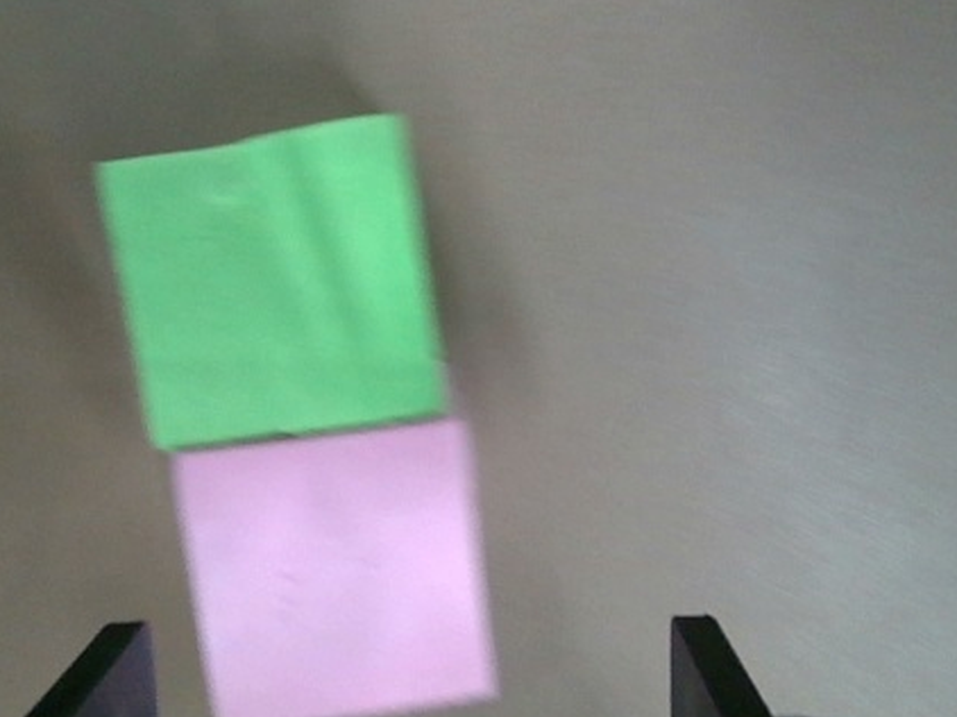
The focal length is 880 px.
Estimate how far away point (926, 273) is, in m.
0.229
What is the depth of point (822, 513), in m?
0.242
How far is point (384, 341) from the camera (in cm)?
17.5
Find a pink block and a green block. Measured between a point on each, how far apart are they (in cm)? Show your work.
Pink block: at (334, 554), depth ≈ 18.4 cm
Green block: at (268, 250), depth ≈ 17.1 cm
Gap in the image plane ≈ 6.4 cm
Depth gap = 18.4 - 17.1 = 1.3 cm
Distance = √(gap in the image plane² + depth gap²) = √(6.4² + 1.3²) = 6.5 cm
